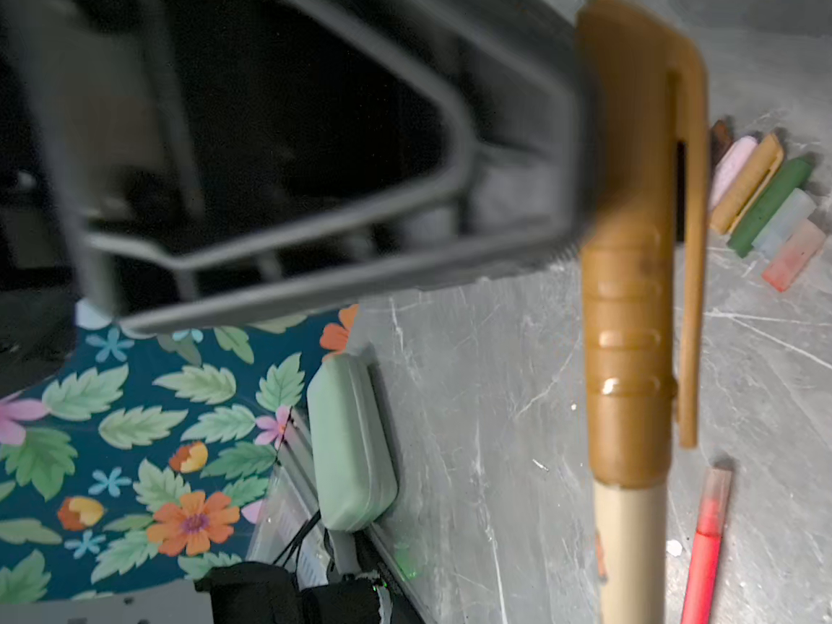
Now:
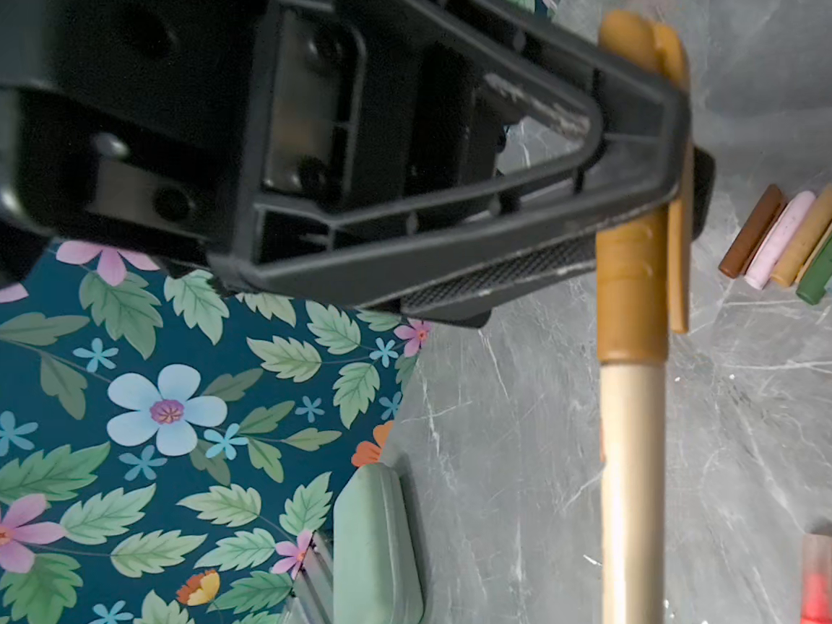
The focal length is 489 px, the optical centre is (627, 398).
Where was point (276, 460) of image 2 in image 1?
[244, 342]
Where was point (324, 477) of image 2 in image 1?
[295, 358]
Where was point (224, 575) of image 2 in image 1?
[211, 446]
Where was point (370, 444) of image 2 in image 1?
[337, 327]
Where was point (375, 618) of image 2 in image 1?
[355, 497]
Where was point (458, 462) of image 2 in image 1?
[422, 361]
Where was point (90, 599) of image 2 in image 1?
[88, 467]
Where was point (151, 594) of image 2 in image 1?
[144, 462]
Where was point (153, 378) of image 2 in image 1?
hidden
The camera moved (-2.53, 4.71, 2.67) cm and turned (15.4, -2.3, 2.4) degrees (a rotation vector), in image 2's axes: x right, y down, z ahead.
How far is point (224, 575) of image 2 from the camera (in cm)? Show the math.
In image 1: (211, 446)
Lens distortion: small, but non-square pixels can throw off triangulation
Depth by eye ≈ 55.7 cm
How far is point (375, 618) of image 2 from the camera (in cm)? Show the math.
In image 1: (355, 497)
Lens distortion: small, but non-square pixels can throw off triangulation
Depth by eye ≈ 39.7 cm
